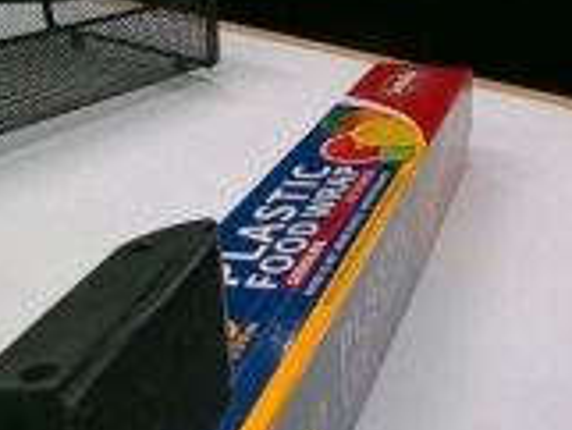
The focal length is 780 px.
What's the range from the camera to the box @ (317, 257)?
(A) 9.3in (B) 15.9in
(A) 9.3in
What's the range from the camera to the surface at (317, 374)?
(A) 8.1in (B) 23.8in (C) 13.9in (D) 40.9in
(A) 8.1in
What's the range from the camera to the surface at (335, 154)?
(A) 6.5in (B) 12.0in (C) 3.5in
(B) 12.0in
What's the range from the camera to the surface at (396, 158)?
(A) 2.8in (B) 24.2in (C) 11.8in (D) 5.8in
(C) 11.8in
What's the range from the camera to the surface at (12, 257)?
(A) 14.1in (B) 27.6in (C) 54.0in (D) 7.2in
(A) 14.1in
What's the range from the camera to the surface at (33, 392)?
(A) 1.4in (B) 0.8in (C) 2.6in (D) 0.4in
(C) 2.6in
